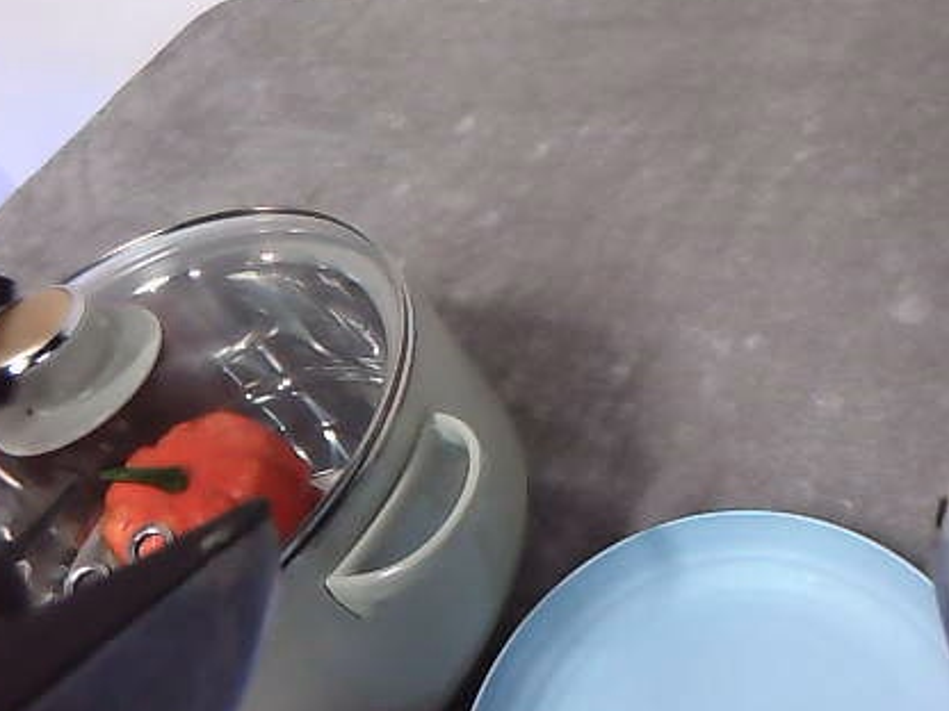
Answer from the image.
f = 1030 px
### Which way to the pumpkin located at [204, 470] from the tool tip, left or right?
left

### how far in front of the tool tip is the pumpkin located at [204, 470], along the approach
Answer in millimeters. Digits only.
248

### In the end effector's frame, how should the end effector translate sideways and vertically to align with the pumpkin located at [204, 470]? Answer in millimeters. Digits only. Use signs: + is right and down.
[-160, 130]

